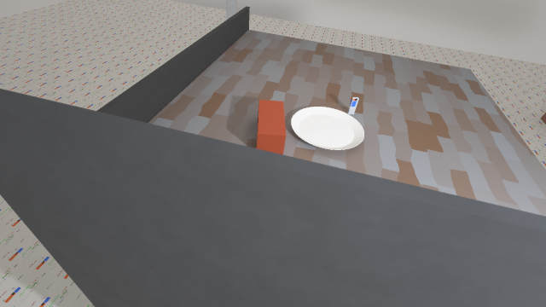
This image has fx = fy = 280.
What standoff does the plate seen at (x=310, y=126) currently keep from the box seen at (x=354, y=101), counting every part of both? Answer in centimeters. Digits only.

2.4

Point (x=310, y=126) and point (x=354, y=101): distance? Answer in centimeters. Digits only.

18.1

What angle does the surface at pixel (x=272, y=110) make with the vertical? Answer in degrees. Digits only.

90

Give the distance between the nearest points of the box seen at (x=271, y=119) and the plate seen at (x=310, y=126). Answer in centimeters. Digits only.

2.8

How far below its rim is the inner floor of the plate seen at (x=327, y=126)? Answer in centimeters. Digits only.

1.4

